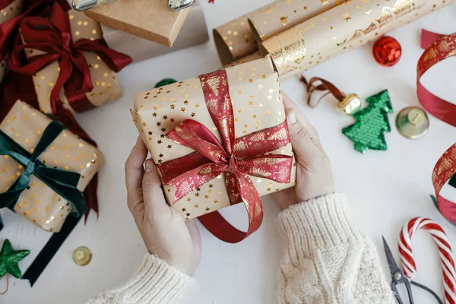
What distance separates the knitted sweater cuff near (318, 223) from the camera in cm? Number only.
77.2

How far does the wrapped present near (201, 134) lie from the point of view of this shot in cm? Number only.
68.4

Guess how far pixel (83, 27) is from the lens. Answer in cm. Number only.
84.0

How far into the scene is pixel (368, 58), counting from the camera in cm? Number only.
88.3

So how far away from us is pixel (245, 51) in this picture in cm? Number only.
83.2

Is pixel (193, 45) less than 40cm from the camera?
Nope

